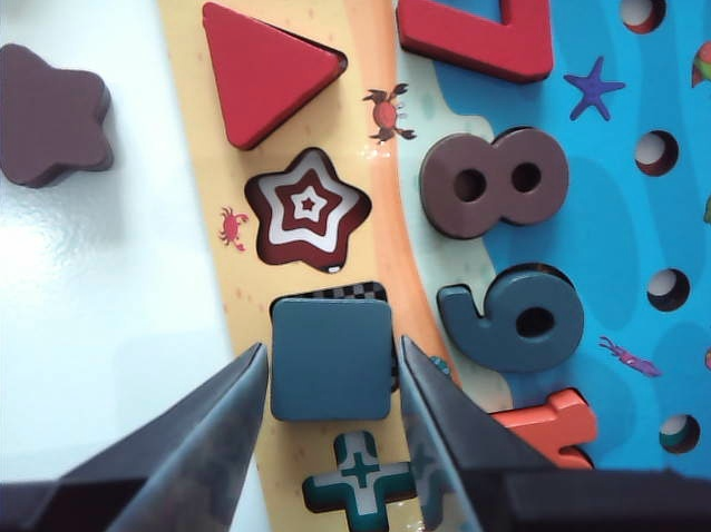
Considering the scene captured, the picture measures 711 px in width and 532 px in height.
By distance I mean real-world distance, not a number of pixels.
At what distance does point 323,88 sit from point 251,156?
27 mm

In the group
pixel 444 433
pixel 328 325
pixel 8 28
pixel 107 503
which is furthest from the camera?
pixel 8 28

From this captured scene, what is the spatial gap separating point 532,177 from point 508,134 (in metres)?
0.014

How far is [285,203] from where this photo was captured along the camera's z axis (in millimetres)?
148

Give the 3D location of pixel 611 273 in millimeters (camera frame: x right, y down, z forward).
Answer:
(75, 2, 148)

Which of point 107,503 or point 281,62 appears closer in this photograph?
point 107,503

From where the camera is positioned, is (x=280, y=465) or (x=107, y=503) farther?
(x=280, y=465)

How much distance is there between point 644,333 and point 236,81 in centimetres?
13.6

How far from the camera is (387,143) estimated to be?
0.141m

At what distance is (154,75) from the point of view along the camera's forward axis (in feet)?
0.461

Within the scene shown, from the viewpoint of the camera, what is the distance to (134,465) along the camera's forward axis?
6.4 centimetres

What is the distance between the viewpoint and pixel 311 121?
140mm

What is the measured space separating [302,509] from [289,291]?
2.68 inches

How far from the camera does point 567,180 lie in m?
0.137

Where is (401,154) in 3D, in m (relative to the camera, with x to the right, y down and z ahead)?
(0.013, -0.031, 0.141)

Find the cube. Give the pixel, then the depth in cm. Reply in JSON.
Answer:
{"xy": [332, 358], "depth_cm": 11.6}

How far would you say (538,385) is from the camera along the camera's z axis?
15.2 cm

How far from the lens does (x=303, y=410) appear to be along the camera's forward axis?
117 millimetres
